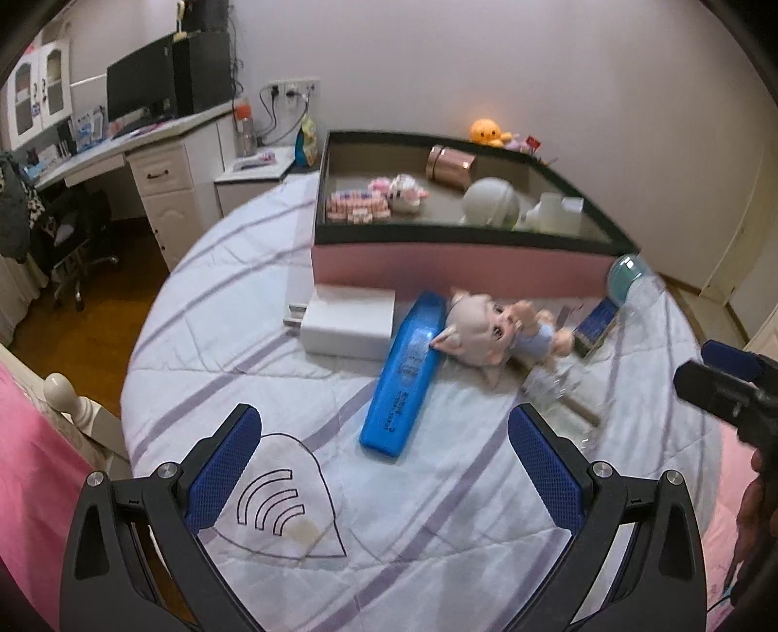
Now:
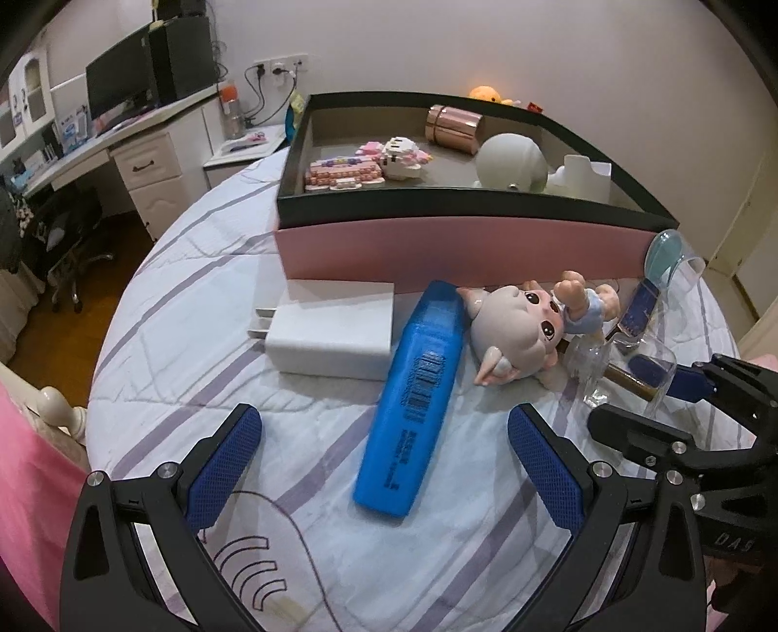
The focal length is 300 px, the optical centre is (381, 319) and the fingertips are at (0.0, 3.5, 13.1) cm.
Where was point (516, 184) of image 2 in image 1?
[491, 221]
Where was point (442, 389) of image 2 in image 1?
[427, 365]
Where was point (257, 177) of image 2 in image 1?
[282, 200]
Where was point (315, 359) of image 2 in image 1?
[336, 342]
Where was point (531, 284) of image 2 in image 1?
[497, 299]
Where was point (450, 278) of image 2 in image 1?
[437, 289]
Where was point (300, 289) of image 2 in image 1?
[325, 291]
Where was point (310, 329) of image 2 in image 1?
[333, 320]
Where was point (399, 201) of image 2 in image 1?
[402, 233]
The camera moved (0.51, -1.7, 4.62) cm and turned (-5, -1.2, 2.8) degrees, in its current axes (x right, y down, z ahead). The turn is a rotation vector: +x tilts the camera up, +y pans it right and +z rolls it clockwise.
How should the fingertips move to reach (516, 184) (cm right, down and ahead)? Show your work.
Same point in image 1: (491, 221)
Lens distortion: too large to triangulate
Estimated depth ~ 13.4 cm
Right of the camera ~ 7.1 cm
Down from the camera ~ -7.1 cm
From the fingertips = (right, down, depth) - fingertips = (7.1, -7.1, 13.4) - (0.0, 3.5, 13.1) = (7.1, -10.6, 0.3) cm
If I closed now, would that point be between the fingertips? no
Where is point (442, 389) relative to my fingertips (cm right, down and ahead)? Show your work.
Same point in image 1: (427, 365)
Lens distortion: small
Corrected for the turn = (427, 365) rotated by (5, 1.2, -2.8) degrees = (435, 336)
Parallax in y = 336 - 389 = -53 px
Pixels from centre = 336 - 319 = 17 px
Depth = (focal length * move down - pixels from centre * move ahead) / parallax = (300 * (-1.7) - 17 * 4.62) / (-53) = (-510 - 78.54) / (-53) = -588.54 / (-53) = 11.1 cm
Right of the camera = (x - centre x) * depth / focal length = (442 - 381) * 11.1 / 300 = 2.3 cm
Down from the camera = (y - centre y) * depth / focal length = (389 - 319) * 11.1 / 300 = 2.6 cm
From the fingertips = (right, down, depth) - fingertips = (2.3, 2.6, 11.1) - (0.0, 3.5, 13.1) = (2.3, -0.9, -2.0) cm
If I closed now, would that point be between the fingertips? maybe
